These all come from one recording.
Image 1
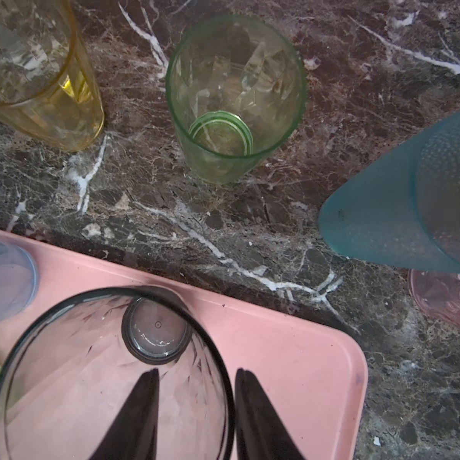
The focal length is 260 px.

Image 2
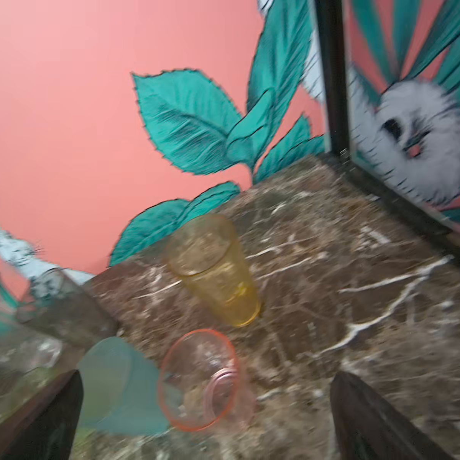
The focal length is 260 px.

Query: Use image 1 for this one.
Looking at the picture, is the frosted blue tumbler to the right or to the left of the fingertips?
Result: right
